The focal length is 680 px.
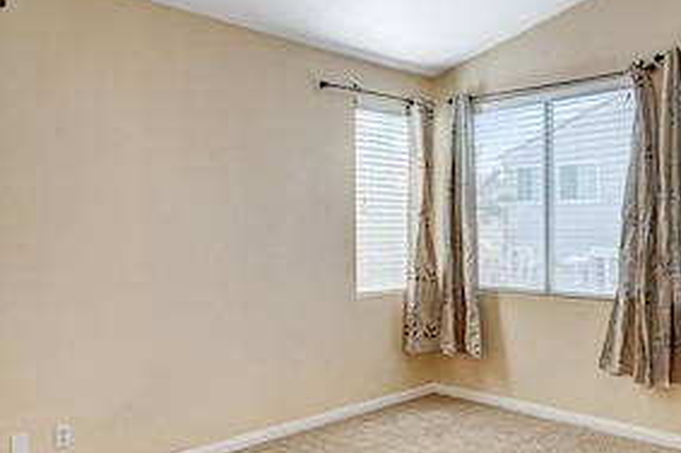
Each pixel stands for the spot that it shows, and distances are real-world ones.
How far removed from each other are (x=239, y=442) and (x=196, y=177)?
1.56 meters

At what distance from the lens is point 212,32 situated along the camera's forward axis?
3.93 meters

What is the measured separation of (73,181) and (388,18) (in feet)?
6.74

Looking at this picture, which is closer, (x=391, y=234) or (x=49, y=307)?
(x=49, y=307)

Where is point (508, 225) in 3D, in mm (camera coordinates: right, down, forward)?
(1217, -5, 4787)

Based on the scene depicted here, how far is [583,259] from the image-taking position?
14.2 feet

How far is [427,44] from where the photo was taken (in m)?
4.63

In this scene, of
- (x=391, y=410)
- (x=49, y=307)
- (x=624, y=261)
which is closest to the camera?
(x=49, y=307)

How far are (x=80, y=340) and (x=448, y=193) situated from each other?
2.73m

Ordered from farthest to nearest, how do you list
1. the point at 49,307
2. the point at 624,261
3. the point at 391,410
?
1. the point at 391,410
2. the point at 624,261
3. the point at 49,307

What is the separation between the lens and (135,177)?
360 centimetres

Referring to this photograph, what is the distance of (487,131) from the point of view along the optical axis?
491 centimetres

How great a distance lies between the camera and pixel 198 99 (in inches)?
152

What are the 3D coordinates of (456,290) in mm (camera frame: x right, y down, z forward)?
(862, 471, 4933)

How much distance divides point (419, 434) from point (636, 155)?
2130 mm

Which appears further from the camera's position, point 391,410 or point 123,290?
point 391,410

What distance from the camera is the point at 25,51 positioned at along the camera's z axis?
3240mm

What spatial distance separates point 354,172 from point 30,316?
7.45ft

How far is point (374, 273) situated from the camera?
4.86 m

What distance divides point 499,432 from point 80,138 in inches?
116

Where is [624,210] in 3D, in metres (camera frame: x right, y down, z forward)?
(1.69, -0.09, 3.92)

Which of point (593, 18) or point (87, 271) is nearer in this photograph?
point (87, 271)

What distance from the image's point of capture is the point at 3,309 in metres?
3.16
